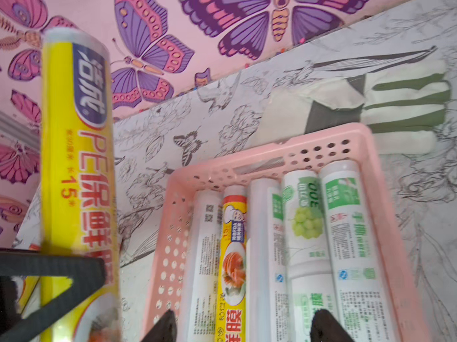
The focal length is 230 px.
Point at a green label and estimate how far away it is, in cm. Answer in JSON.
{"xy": [343, 194], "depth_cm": 24.2}
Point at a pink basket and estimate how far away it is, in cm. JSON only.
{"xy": [309, 152], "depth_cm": 26.2}
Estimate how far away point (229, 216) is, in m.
0.30
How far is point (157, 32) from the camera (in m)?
0.46
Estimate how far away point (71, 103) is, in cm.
13.5
